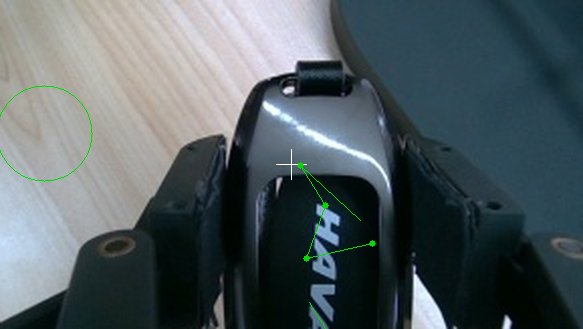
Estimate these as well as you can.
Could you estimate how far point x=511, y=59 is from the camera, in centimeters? 24.8 cm
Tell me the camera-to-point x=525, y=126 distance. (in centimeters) 24.4 cm
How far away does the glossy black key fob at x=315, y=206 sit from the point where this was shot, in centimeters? 8.2 cm
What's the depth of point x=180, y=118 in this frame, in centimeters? 24.2 cm
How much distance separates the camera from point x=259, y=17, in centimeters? 24.9 cm
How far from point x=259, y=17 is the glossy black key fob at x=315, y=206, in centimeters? 19.3 cm
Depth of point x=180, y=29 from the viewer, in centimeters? 24.7 cm
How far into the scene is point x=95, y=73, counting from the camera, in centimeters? 24.4 cm
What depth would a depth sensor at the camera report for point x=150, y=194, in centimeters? 23.7 cm
